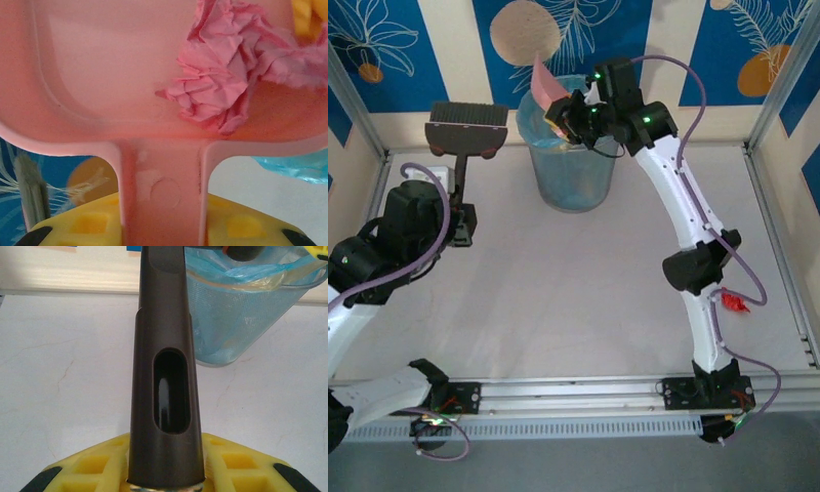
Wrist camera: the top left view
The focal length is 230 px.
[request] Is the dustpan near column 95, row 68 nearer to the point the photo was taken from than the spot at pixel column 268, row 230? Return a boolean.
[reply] False
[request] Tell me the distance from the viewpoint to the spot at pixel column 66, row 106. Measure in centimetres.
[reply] 9.4 centimetres
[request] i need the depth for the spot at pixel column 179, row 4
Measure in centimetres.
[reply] 10.1 centimetres
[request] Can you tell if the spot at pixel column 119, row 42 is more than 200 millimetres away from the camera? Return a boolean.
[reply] False
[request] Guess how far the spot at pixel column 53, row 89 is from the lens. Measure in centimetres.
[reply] 9.4 centimetres
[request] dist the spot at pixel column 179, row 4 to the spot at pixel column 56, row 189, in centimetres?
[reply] 60.4 centimetres
